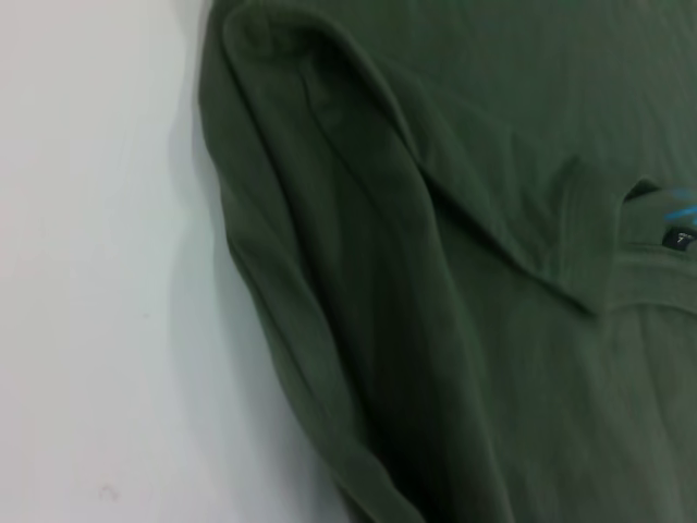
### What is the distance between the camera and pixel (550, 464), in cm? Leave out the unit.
24.4

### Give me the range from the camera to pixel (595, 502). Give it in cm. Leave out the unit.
25.1

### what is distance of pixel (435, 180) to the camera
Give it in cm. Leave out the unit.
26.2

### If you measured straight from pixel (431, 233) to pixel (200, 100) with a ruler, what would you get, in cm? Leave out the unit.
9.0

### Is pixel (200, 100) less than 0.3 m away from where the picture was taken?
Yep.

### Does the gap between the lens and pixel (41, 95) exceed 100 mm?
Yep.

